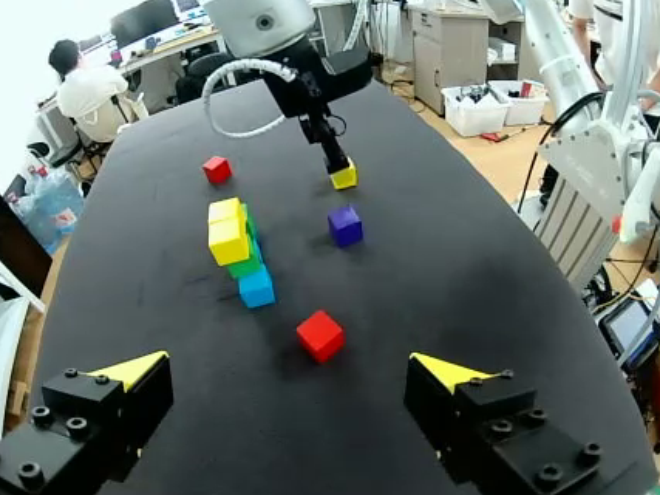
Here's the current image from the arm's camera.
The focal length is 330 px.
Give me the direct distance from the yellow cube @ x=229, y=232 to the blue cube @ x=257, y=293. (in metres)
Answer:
0.072 m.
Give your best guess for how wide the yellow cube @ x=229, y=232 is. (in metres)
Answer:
0.035 m.
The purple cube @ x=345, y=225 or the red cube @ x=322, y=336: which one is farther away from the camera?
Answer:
The purple cube.
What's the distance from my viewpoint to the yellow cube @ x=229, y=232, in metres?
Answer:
0.294 m.
